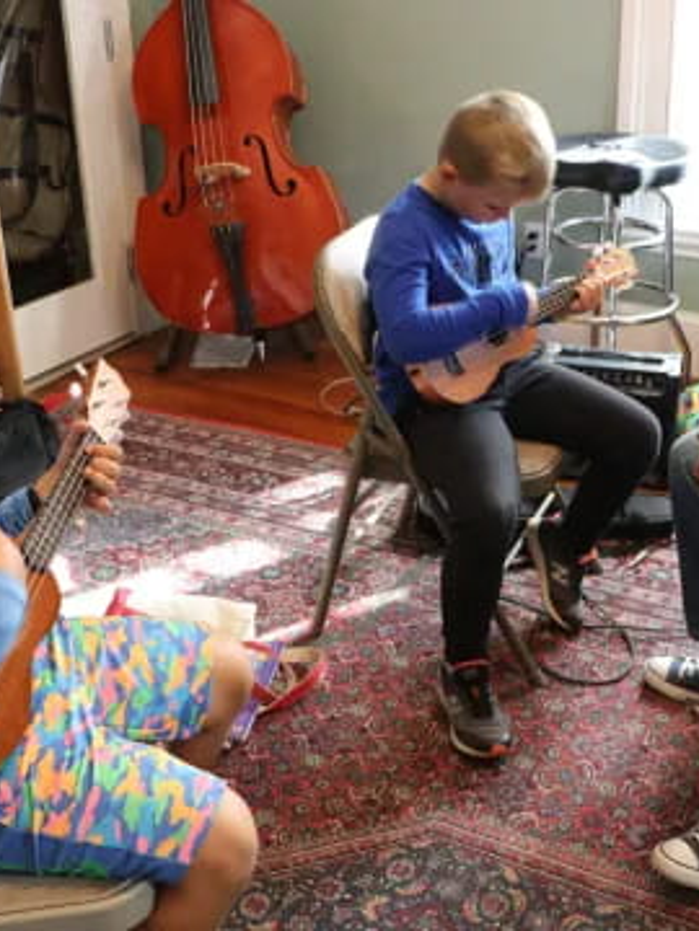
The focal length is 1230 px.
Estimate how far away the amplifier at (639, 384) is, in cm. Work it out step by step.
Opposite edges: (554, 348), (663, 479)
Actual span: about 36.4 cm
Span in pixels = sqrt((663 - 554)^2 + (479 - 348)^2) = 170 px
Distance = focal length * actual span / span in pixels = 1230 * 36.4 / 170 = 263.4 cm
